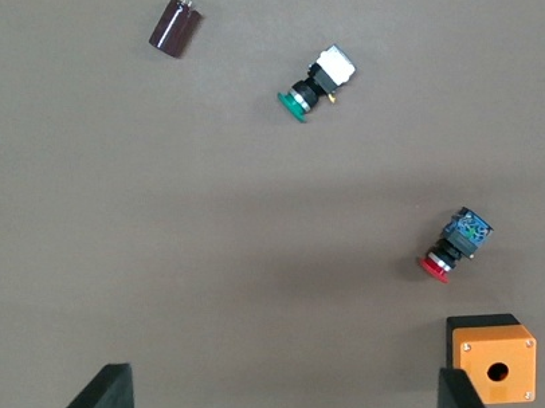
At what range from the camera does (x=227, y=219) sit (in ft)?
1.87

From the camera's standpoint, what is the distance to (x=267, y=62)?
0.53 m

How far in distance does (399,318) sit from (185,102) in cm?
33.0

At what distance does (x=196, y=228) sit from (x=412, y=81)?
0.28 m

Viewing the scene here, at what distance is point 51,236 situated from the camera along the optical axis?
0.59 meters

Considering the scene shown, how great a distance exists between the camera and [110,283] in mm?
597

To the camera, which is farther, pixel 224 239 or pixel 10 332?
pixel 10 332

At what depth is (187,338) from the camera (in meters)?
0.60

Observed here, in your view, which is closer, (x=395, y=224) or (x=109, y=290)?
(x=395, y=224)

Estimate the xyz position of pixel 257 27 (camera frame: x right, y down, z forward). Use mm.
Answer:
(-15, -179, 526)

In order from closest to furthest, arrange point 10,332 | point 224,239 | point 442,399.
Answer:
point 442,399
point 224,239
point 10,332

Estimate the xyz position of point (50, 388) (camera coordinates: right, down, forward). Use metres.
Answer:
(-0.255, 0.213, 0.630)

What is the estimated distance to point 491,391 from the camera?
1.687 ft

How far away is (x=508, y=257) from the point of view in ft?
1.80

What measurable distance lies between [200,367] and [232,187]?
213 mm

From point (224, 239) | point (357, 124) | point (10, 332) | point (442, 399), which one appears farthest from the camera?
point (10, 332)

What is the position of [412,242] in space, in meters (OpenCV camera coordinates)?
(0.153, 0.042, 0.555)

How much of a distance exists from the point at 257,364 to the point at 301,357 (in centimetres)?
5.1

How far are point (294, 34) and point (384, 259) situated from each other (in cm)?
25.7

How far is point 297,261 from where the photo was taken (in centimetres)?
57.1

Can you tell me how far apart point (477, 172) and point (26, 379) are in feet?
1.84

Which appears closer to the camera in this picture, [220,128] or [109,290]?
[220,128]

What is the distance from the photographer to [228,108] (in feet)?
1.79
